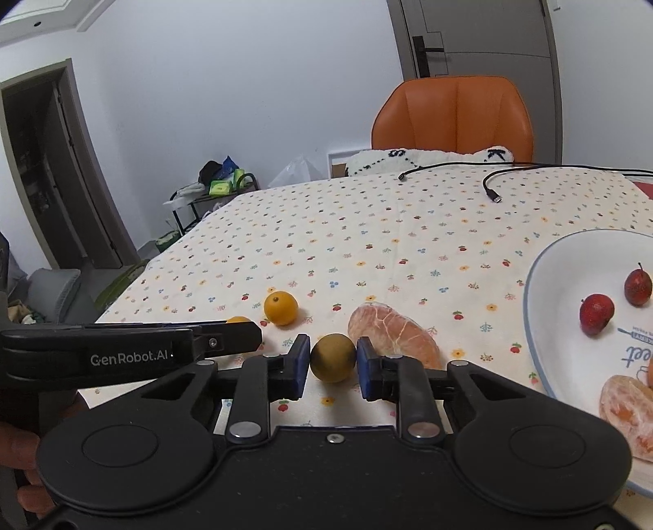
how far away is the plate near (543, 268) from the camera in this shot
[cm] Around 16 cm
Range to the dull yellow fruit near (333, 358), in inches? Around 5 in
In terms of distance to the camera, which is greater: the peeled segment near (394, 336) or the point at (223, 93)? The point at (223, 93)
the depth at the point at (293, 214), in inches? Around 16 in
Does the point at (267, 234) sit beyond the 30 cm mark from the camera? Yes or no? Yes
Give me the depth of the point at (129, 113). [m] Around 1.76 m
